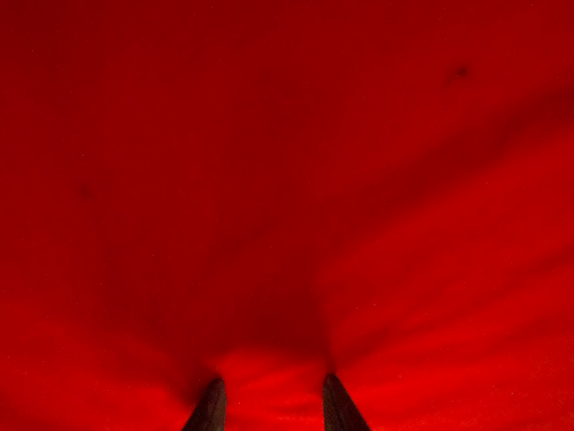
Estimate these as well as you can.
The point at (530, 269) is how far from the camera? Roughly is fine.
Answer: About 8 cm from the camera.
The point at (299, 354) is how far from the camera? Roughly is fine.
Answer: About 9 cm from the camera.
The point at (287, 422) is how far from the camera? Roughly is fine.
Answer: About 10 cm from the camera.
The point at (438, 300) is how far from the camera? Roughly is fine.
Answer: About 8 cm from the camera.
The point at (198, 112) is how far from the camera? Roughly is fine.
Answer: About 6 cm from the camera.
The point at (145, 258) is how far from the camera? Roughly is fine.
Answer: About 7 cm from the camera.
